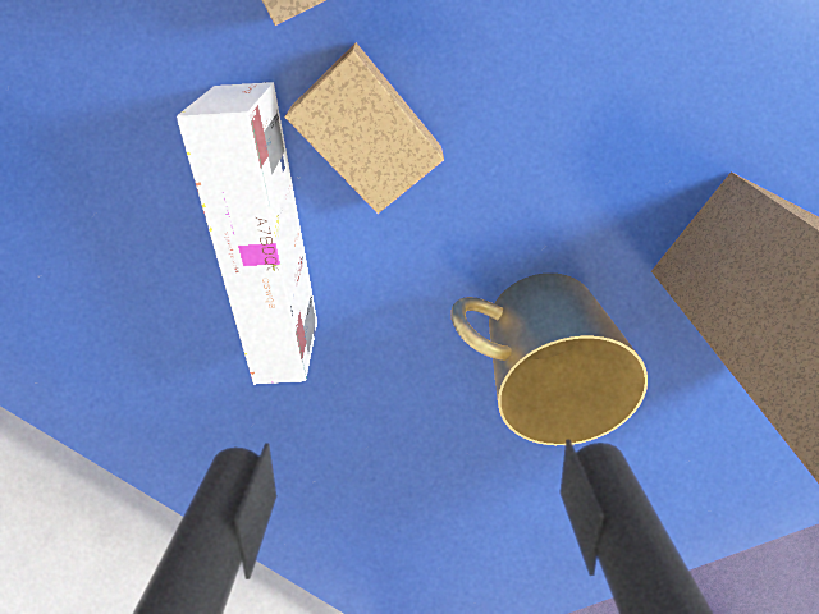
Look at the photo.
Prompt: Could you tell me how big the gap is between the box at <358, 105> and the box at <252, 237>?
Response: 9 mm

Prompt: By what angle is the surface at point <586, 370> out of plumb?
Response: 5 deg

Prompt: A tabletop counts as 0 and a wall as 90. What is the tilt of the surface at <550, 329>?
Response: 86 deg

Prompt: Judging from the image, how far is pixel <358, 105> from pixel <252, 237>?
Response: 95 mm

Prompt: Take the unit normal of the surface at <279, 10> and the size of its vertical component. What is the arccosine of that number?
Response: 0 deg

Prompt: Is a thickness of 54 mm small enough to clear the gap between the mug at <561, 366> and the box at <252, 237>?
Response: Yes

